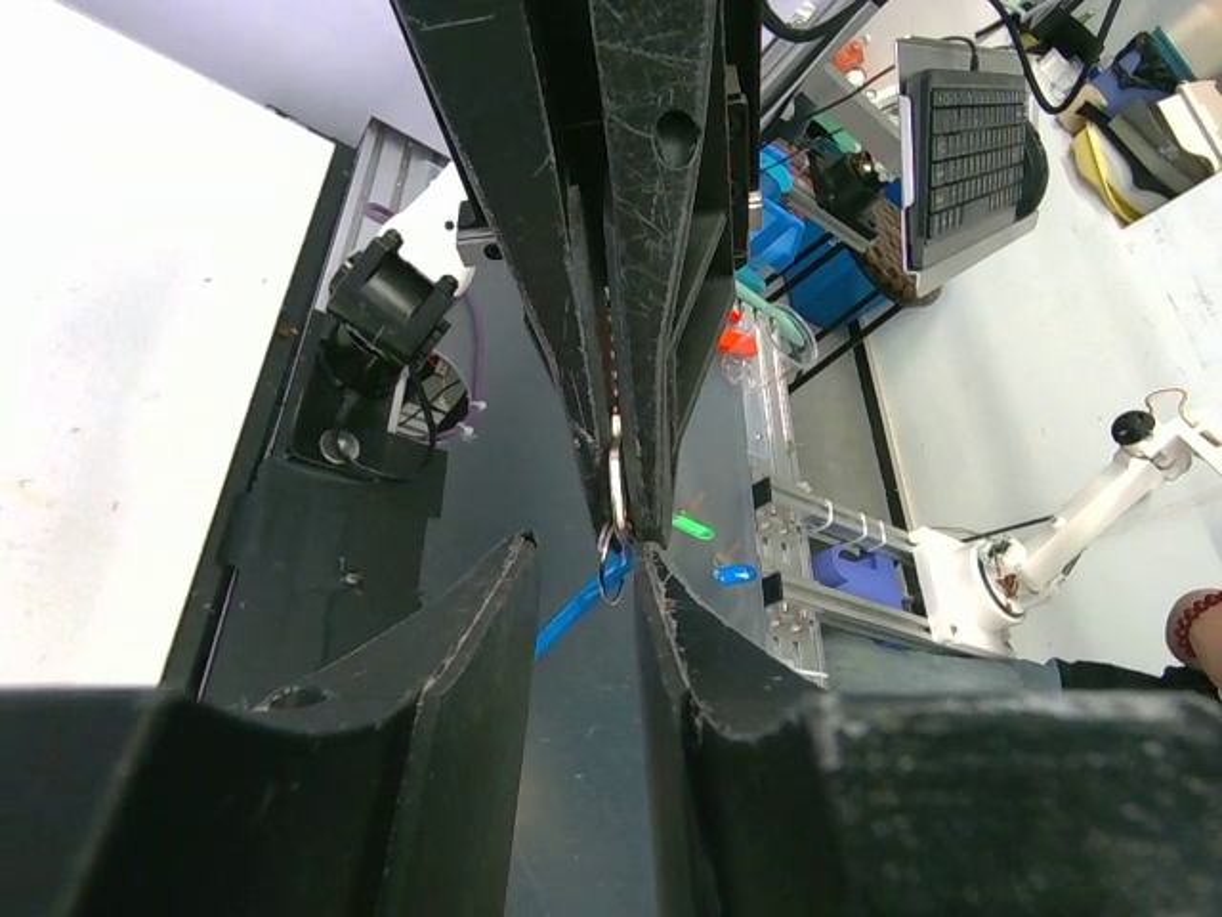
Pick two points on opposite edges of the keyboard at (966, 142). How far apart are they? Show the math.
Real size ≈ 14.2 cm
Endpoints: (965, 71), (968, 244)
Size in the image = √((968 − 965)² + (244 − 71)²) = 173 px
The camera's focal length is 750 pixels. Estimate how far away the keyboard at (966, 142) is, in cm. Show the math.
Distance from the camera = focal length × real size / size in the image = 750 × 14.2 / 173 = 61.6 cm
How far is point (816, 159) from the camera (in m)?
1.36
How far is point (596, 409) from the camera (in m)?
0.15
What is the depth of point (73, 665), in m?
0.43
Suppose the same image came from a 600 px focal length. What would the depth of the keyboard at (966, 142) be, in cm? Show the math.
Distance from the camera = focal length × real size / size in the image = 600 × 14.2 / 173 = 49.2 cm
